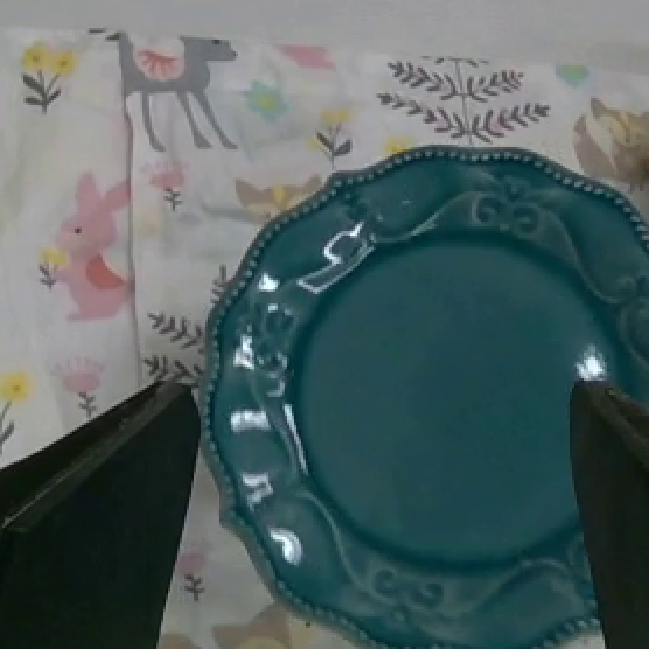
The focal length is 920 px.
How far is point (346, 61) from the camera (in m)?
0.53
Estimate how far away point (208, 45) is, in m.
0.51
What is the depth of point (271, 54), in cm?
51.9
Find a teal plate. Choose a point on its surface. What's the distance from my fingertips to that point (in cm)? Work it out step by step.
Where the fingertips would meet: at (377, 397), depth: about 14.9 cm
Teal plate: at (409, 325), depth: about 35.4 cm
Ahead = object depth - fingertip depth = 35.4 - 14.9 = 20.5 cm
Right of the fingertips: about 0.5 cm
Down from the fingertips: about -0.5 cm
Straight-line distance = sqrt(ahead^2 + right^2 + down^2) = sqrt(20.5^2 + 0.5^2 + (-0.5)^2) = 20.5 cm
